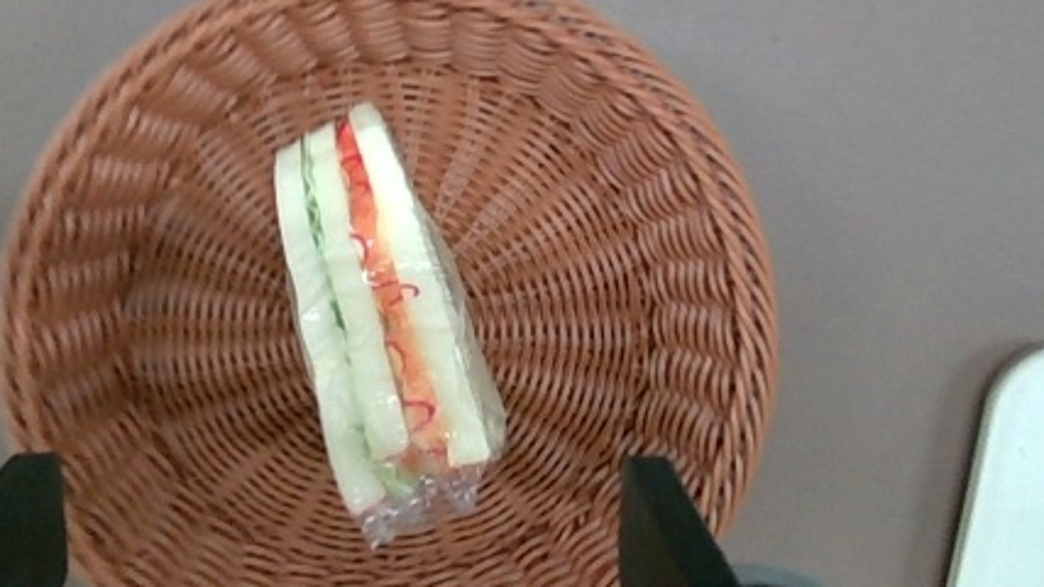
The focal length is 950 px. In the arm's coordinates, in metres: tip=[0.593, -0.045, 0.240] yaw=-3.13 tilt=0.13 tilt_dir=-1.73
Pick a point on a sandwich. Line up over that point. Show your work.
Sandwich: at (382, 328)
Going straight down, the gripper lands at: (371, 308)
Error right in the picture ≈ 0.004 m
Error up in the picture ≈ -0.006 m
Picture right, in the arm's axes = (cos(yaw), sin(yaw)) = (cos(-3.13), sin(-3.13)) = (-1.000, -0.012)
Picture up, in the arm's axes = (-sin(yaw), cos(yaw)) = (0.012, -1.000)
Move = error right × picture right + error up × picture up = 0.004 × (-1.000, -0.012) + (-0.006) × (0.012, -1.000) = (-0.004, 0.006) m
New position = tip + move = (0.593, -0.045) + (-0.004, 0.006) = (0.589, -0.039) m
Distance to move = √((-0.004)² + 0.006²) = 0.007 m
Lined up before the move (within 0.02 m)? 0.007 < 0.02, so yes
